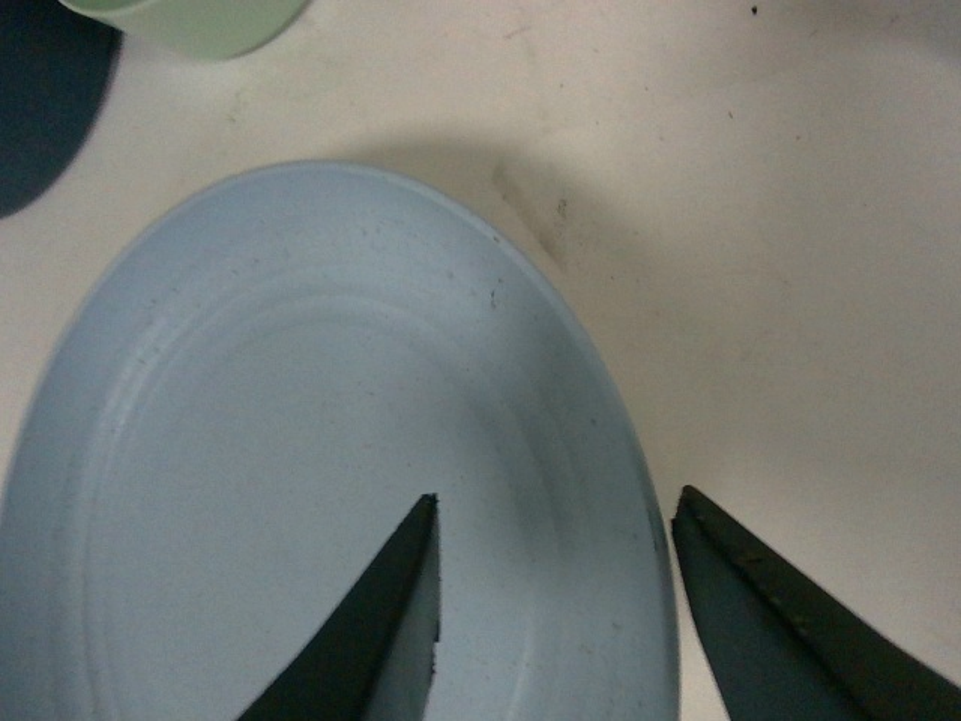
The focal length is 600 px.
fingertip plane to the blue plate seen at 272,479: 73 mm
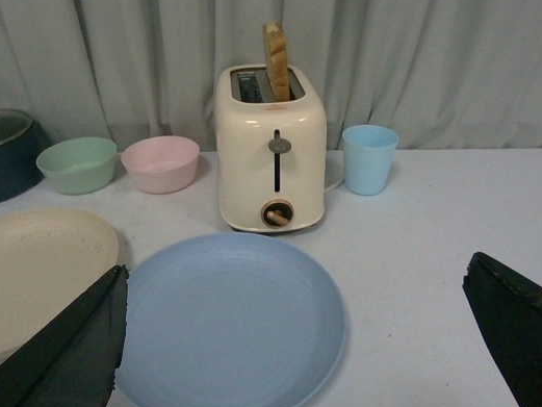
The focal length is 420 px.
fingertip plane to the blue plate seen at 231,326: 195 mm
